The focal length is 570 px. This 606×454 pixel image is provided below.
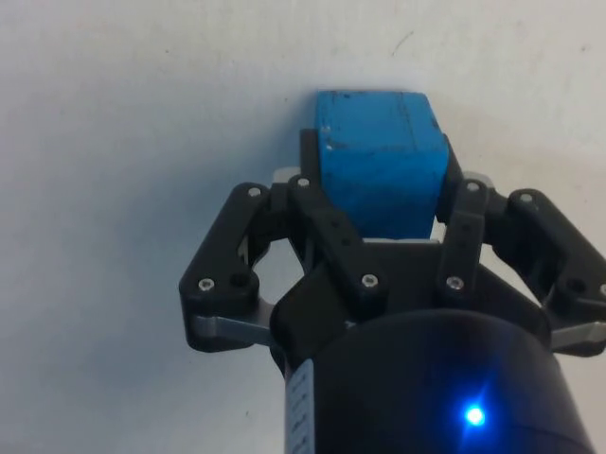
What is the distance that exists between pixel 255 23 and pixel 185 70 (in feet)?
0.125

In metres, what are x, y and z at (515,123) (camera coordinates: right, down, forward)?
(0.102, -0.055, 0.280)

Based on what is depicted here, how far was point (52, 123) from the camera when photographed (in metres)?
0.271

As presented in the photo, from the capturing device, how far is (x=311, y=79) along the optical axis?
261 millimetres

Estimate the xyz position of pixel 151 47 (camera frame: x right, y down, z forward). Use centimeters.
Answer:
(-6.6, -8.2, 24.9)

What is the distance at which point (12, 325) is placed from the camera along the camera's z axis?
0.358m

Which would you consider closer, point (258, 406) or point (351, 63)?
point (351, 63)

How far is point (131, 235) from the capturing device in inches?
12.44

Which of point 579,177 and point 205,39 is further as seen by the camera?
point 579,177

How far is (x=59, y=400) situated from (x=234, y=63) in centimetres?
28.4

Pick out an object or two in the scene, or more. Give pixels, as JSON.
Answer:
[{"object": "blue cube", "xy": [381, 170]}]

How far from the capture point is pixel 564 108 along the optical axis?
10.89 inches

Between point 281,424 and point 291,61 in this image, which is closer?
point 291,61

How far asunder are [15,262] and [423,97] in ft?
0.780

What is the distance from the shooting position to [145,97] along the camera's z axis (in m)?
0.264

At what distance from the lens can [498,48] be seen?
0.256 meters

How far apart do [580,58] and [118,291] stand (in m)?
0.273

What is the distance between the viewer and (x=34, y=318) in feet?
1.163
